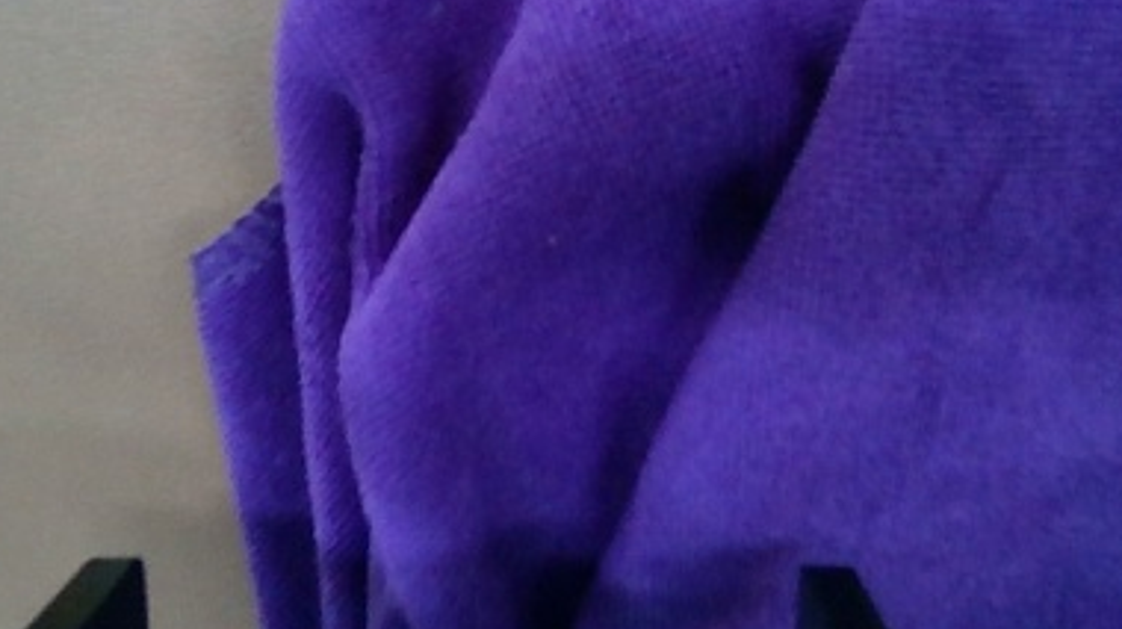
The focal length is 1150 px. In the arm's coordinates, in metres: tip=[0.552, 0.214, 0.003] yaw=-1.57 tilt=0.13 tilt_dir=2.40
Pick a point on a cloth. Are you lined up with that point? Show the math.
Cloth: pixel (937, 290)
Where the gripper would land: (484, 591)
Gap right in the picture ≈ 0.057 m
Gap up in the picture ≈ 0.050 m
Picture right, in the arm's axes = (cos(yaw), sin(yaw)) = (cos(-1.57), sin(-1.57)) = (0.001, -1.000)
Picture up, in the arm's axes = (-sin(yaw), cos(yaw)) = (1.000, 0.001)
Move = gap right · picture right + gap up · picture up = 0.057 · (0.001, -1.000) + 0.050 · (1.000, 0.001) = (0.050, -0.057) m
Goal = tip + move = (0.552, 0.214) + (0.050, -0.057) = (0.602, 0.157) m
Length of the move = √(0.050² + (-0.057)²) = 0.076 m
Lined up (within 0.02 m)? 0.076 ≥ 0.02, so no
